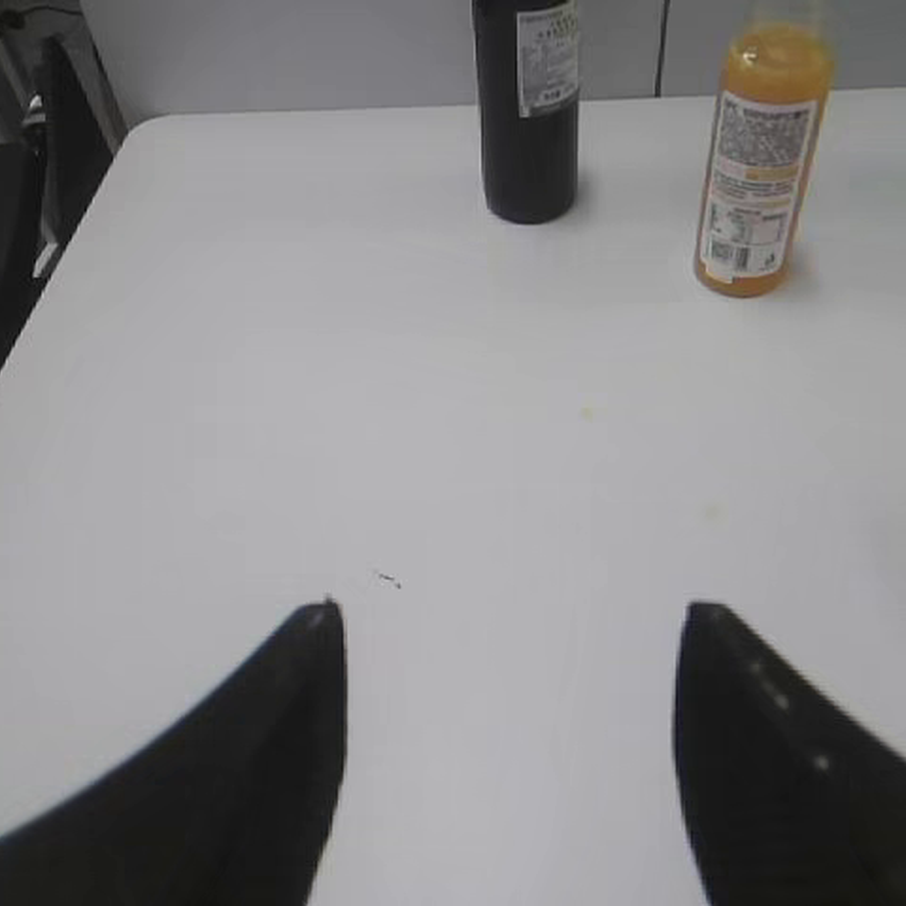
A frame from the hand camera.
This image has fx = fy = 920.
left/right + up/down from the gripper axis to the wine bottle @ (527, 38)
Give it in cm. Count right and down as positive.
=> [1.3, -9.2]
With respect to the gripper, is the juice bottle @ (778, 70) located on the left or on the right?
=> right
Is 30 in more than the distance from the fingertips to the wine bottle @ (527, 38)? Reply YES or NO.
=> YES
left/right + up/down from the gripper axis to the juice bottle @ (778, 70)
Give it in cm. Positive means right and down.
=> [12.4, -7.5]
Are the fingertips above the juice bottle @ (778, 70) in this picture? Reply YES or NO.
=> NO
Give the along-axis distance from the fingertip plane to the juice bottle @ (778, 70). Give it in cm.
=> 34.9
